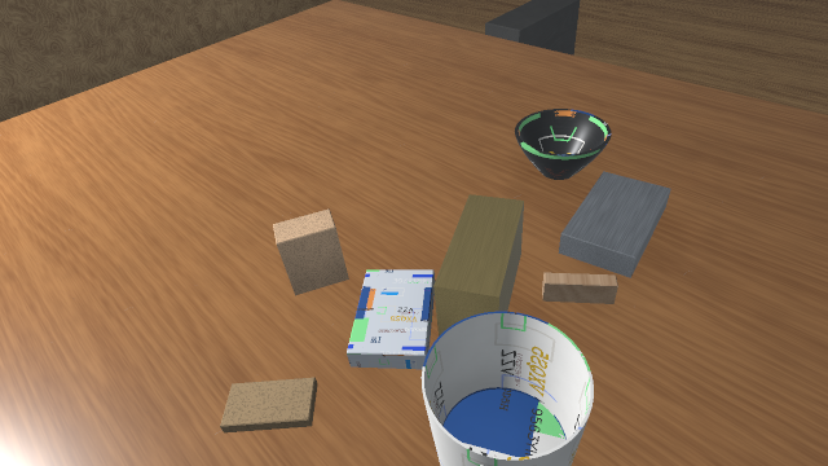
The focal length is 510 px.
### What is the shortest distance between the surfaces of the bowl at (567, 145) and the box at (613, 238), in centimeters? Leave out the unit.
1.6

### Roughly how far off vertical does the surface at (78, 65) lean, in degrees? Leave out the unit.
0

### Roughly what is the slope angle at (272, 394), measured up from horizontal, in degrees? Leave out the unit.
0

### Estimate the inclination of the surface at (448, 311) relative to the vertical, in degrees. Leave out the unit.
0

